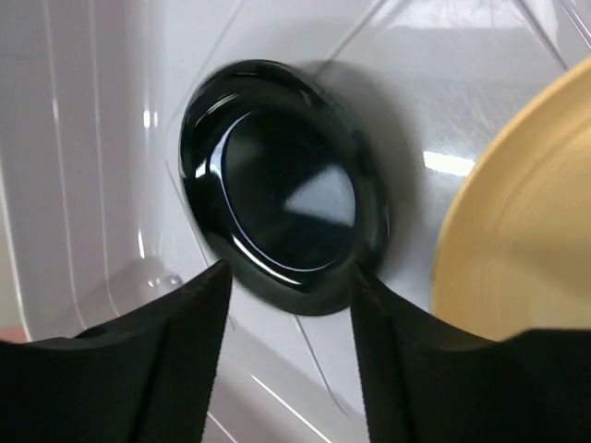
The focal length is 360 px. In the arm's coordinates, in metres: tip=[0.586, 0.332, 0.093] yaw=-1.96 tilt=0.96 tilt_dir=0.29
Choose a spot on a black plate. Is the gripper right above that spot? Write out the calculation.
Black plate: pixel (288, 202)
Where the gripper would land: (350, 245)
Gap right in the image ≈ -0.042 m
Gap up in the image ≈ 0.017 m
Image right, in the arm's axes = (cos(yaw), sin(yaw)) = (cos(-1.96), sin(-1.96)) = (-0.379, -0.925)
Image up, in the arm's axes = (-sin(yaw), cos(yaw)) = (0.925, -0.379)
Move = gap right × image right + gap up × image up = -0.042 × (-0.379, -0.925) + 0.017 × (0.925, -0.379) = (0.032, 0.032) m
Goal = tip + move = (0.586, 0.332) + (0.032, 0.032) = (0.618, 0.364) m
Distance to move = √(0.032² + 0.032²) = 0.045 m
Lined up (within 0.02 m)? 0.045 ≥ 0.02, so no
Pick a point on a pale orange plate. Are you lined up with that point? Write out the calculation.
Pale orange plate: pixel (512, 269)
Where the gripper would land: (350, 245)
Gap right in the image ≈ 0.070 m
Gap up in the image ≈ 0.001 m
Image right, in the arm's axes = (cos(yaw), sin(yaw)) = (cos(-1.96), sin(-1.96)) = (-0.379, -0.925)
Image up, in the arm's axes = (-sin(yaw), cos(yaw)) = (0.925, -0.379)
Move = gap right × image right + gap up × image up = 0.070 × (-0.379, -0.925) + 0.001 × (0.925, -0.379) = (-0.026, -0.065) m
Goal = tip + move = (0.586, 0.332) + (-0.026, -0.065) = (0.560, 0.267) m
Distance to move = √((-0.026)² + (-0.065)²) = 0.070 m
Lined up (within 0.02 m)? 0.070 ≥ 0.02, so no
